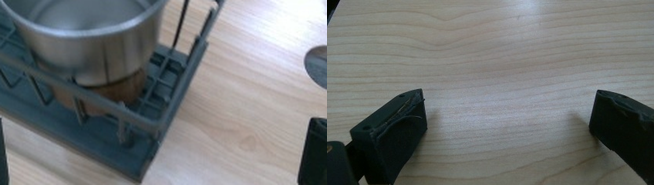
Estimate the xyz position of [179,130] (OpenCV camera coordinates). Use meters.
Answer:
(0.012, 0.030, 0.236)

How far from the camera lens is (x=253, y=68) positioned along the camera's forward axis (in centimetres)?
27.4

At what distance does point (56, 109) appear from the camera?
211 millimetres

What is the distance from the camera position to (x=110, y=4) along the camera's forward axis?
173mm

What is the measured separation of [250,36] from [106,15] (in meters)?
0.163

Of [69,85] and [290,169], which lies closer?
[69,85]

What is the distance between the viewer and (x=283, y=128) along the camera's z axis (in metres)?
0.249

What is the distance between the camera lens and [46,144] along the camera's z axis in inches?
8.46

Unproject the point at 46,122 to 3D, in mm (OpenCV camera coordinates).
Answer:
(-86, 22, 208)

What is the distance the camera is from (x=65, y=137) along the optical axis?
0.207m

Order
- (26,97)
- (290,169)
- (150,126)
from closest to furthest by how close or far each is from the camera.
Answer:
(150,126), (26,97), (290,169)

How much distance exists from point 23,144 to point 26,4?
0.360 ft

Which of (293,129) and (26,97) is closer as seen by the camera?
(26,97)

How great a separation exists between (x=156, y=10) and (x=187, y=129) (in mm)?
139

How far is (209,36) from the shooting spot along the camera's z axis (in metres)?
0.285

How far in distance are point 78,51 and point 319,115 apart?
0.219 metres

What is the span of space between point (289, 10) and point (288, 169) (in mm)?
163

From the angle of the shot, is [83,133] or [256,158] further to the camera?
[256,158]

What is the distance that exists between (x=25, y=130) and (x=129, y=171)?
3.46 inches

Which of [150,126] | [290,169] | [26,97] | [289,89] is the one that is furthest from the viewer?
[289,89]

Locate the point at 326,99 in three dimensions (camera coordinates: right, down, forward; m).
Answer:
(0.135, 0.006, 0.268)

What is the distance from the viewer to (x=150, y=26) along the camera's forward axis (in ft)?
0.396

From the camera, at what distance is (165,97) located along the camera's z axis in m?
0.211
